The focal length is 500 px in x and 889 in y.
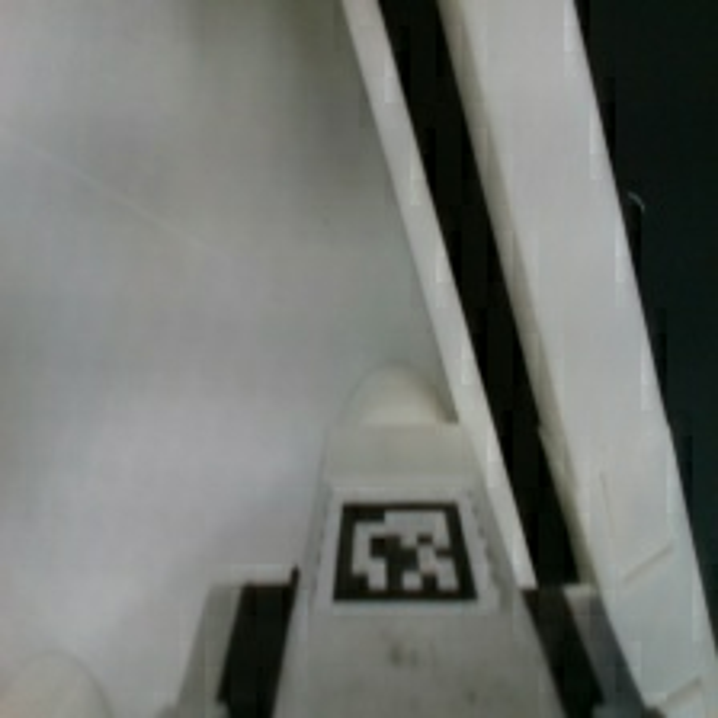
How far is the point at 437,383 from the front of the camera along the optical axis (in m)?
0.14

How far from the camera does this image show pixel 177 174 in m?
0.14

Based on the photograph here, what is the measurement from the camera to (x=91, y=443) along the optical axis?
145 mm

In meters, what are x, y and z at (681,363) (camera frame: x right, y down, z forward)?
(0.084, 0.002, 0.135)

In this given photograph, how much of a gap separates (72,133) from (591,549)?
0.14 meters

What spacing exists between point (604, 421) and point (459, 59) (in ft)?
0.18

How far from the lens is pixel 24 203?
13.8 cm

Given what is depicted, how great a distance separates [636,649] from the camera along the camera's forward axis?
0.378ft

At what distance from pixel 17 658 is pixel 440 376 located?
137 mm

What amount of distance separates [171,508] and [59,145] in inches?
2.48

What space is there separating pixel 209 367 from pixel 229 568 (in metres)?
0.03

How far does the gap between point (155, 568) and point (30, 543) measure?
0.124ft

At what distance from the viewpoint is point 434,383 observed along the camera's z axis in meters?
0.14

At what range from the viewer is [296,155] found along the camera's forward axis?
0.13m

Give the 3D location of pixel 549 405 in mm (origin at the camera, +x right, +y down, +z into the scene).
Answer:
(41, 7, 113)

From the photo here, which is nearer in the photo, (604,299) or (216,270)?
(604,299)

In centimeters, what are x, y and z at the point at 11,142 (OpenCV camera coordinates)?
(-9.5, -3.2, 13.6)

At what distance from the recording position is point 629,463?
0.11 meters

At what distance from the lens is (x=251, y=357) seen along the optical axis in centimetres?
14.0

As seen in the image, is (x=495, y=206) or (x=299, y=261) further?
(x=299, y=261)
